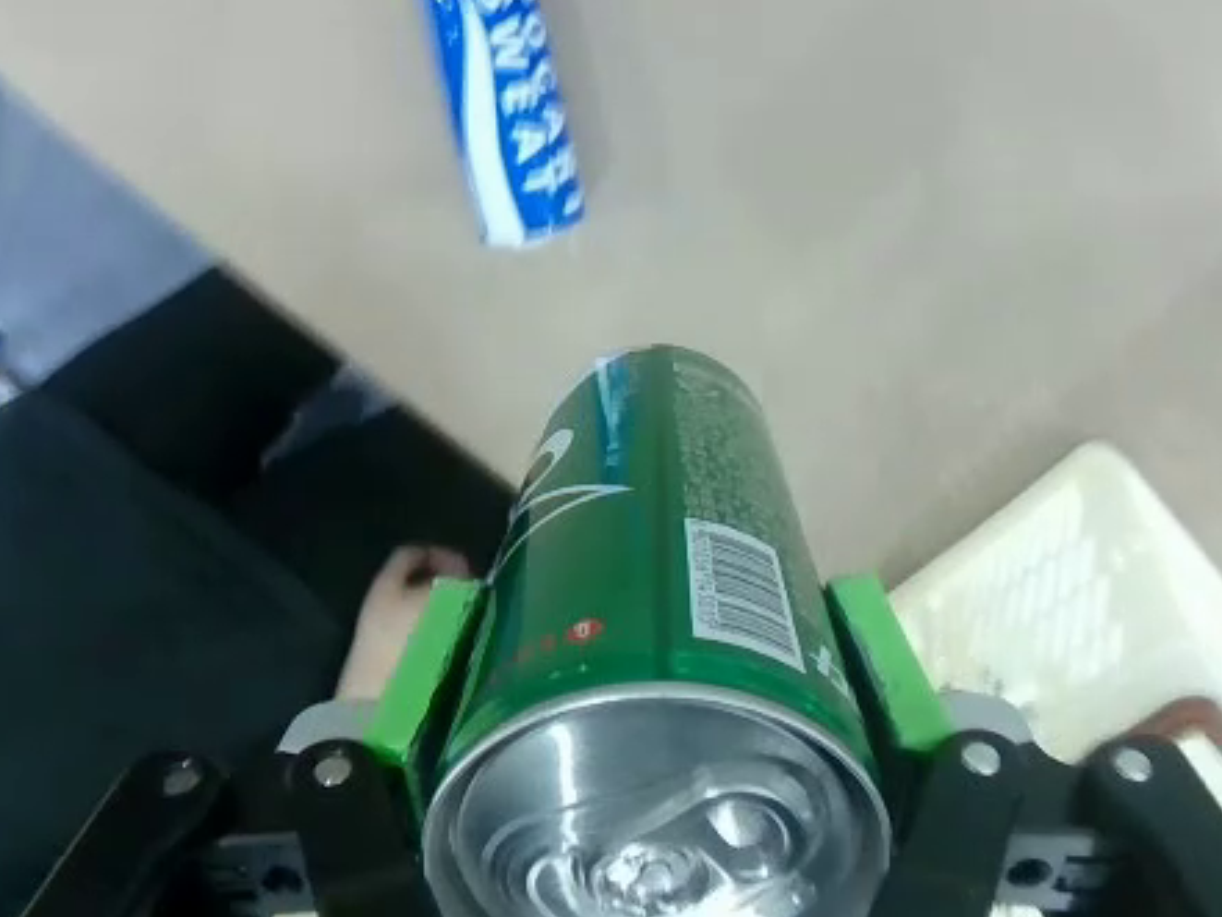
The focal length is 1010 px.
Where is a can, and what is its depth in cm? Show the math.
Position in the image: (508, 109)
Edges: (452, 110), (557, 85)
Span in pixels = √((557 − 452)² + (110 − 85)²) = 108 px
Physical span ≈ 4.8 cm
Distance = focal length × physical span / span in pixels = 1010 × 4.8 / 108 = 44.9 cm
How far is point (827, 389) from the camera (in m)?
0.50
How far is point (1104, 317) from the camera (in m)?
0.45
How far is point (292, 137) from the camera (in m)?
0.50
